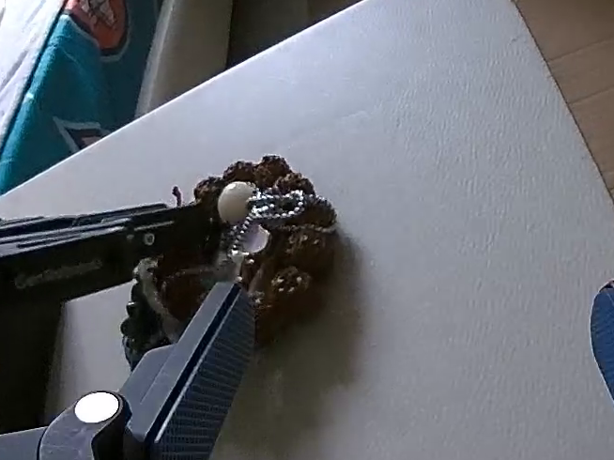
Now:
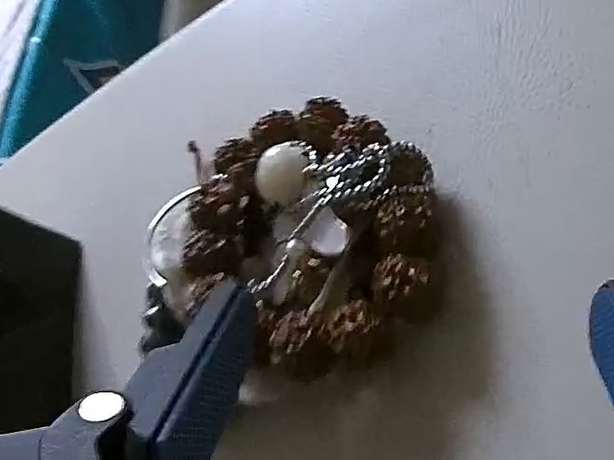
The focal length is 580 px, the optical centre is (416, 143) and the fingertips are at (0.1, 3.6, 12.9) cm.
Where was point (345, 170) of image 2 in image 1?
[271, 198]
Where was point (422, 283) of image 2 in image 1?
[304, 287]
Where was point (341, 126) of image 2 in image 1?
[281, 178]
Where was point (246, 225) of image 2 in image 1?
[209, 240]
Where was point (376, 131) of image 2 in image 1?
[304, 185]
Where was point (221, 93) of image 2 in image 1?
[192, 157]
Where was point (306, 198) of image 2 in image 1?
[246, 219]
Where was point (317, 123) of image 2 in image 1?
[266, 173]
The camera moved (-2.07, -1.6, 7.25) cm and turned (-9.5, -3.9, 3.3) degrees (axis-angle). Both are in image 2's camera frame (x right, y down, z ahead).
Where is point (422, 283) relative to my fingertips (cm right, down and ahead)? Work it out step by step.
In image 1: (304, 287)
Lens distortion: small
With the camera's turn undone = (304, 287) rotated by (9.5, 3.9, -3.3) degrees = (352, 192)
Parallax in y = 192 - 283 = -91 px
Pixels from centre = 192 - 143 = 49 px
Depth = (focal length × move down - pixels from centre × move ahead) / parallax = (580 × (-1.6) - 49 × 7.25) / (-91) = (-928 - 355.25) / (-91) = -1283.25 / (-91) = 14.1 cm
Right of the camera = (x - centre x) × depth / focal length = (422 - 416) × 14.1 / 580 = 0.1 cm
Down from the camera = (y - centre y) × depth / focal length = (283 - 143) × 14.1 / 580 = 3.4 cm
From the fingertips = (right, down, depth) - fingertips = (0.1, 3.4, 14.1) - (0.1, 3.6, 12.9) = (0.0, -0.2, 1.2) cm
Between the fingers? maybe
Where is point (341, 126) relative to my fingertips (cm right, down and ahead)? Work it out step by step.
In image 1: (281, 178)
Lens distortion: too large to triangulate
Depth ≈ 17.9 cm
Right of the camera = (x - centre x) × depth / focal length = (341 - 416) × 17.9 / 580 = -2.3 cm
Down from the camera = (y - centre y) × depth / focal length = (126 - 143) × 17.9 / 580 = -0.5 cm
From the fingertips = (right, down, depth) - fingertips = (-2.3, -0.5, 17.9) - (0.1, 3.6, 12.9) = (-2.4, -4.1, 5.0) cm
Between the fingers? no
